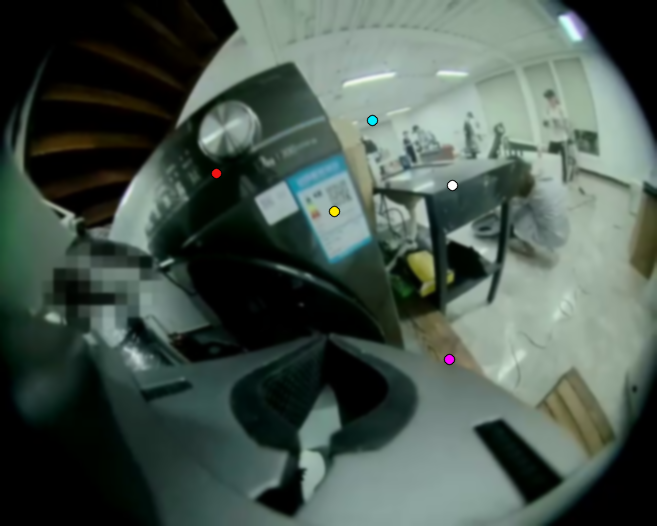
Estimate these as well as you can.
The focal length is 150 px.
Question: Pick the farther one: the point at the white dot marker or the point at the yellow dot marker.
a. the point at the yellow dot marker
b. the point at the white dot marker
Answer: b

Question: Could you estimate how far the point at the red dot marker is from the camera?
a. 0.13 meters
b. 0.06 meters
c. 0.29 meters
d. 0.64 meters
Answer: a

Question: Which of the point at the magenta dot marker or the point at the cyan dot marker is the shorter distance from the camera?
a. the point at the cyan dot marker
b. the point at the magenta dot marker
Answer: b

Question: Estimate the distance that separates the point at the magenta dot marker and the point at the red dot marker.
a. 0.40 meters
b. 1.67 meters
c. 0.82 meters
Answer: c

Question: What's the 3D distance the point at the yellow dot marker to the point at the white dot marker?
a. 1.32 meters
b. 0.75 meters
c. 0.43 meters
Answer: c

